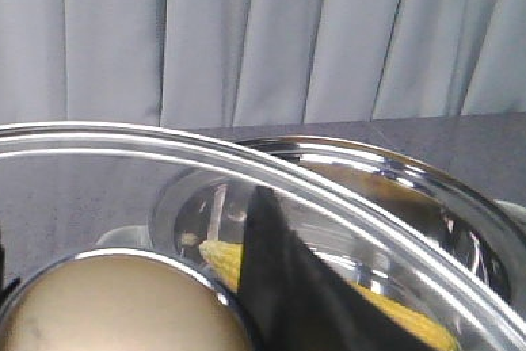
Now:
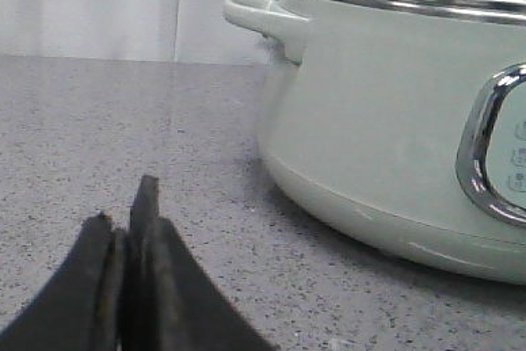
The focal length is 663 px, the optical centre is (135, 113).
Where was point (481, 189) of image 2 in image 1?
out of view
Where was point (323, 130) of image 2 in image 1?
out of view
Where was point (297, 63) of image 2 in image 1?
hidden
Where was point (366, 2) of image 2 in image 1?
hidden
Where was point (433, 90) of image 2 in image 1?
out of view
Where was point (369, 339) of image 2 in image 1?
out of view
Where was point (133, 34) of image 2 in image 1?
[23, 112]
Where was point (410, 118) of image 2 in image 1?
out of view
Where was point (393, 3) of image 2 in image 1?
hidden
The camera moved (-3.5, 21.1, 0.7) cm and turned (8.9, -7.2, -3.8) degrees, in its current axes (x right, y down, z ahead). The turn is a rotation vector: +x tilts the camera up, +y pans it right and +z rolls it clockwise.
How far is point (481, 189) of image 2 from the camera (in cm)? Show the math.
Match in image 1: out of view, so can't triangulate
Depth by eye ≈ 29.0 cm
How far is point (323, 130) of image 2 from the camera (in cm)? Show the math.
Match in image 1: out of view, so can't triangulate
Depth by eye ≈ 34.2 cm
